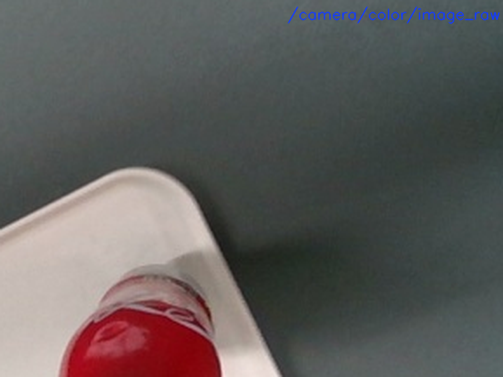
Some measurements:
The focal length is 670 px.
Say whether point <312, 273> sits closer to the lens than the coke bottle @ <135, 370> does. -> No
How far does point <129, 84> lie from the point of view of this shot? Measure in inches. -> About 13.3in.
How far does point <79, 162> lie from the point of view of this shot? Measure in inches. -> 13.3in from the camera.
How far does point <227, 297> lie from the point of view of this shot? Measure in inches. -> It's roughly 13.1in from the lens.
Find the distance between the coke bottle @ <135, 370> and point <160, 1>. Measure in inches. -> Close to 8.9in.
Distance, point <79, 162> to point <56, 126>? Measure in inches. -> roughly 0.9in
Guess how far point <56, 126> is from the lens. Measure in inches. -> 13.3in.
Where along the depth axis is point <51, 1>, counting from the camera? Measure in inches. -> Close to 13.4in.
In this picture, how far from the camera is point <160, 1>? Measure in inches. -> I'd say 13.4in.
